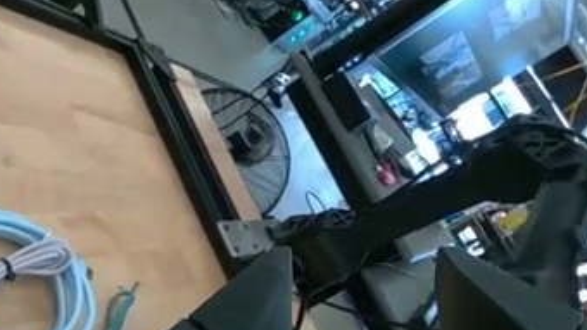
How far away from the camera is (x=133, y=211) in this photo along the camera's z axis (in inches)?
24.66

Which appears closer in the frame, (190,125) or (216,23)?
(190,125)

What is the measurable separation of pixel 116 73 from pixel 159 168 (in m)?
0.150

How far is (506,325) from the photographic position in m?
0.074

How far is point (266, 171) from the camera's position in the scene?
107.83 inches

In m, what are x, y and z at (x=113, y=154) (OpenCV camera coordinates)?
(-0.208, -0.012, 0.651)

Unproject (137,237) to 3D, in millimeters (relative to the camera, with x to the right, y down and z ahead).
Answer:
(-168, 78, 607)

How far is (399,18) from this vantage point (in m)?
1.004

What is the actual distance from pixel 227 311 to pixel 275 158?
2.740 m

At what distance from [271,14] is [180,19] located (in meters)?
1.368

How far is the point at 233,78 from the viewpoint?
3.689 m

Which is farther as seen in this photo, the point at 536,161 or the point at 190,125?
the point at 190,125

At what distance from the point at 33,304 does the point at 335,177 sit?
0.662 metres

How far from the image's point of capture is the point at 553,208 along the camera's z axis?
44.9 cm

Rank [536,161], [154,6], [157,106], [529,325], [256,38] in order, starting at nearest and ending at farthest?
[529,325], [536,161], [157,106], [154,6], [256,38]

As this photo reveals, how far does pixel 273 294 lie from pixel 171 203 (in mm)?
638

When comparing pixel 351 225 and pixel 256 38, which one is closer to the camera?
pixel 351 225

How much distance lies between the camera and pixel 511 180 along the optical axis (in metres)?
0.541

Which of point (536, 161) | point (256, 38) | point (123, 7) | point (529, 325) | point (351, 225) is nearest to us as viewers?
point (529, 325)

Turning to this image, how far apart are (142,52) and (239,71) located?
3109 millimetres

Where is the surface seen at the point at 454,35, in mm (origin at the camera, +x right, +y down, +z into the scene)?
(311, -250, 1069)

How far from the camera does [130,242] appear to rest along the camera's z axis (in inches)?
23.35

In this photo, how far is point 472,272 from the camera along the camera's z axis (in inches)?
3.62
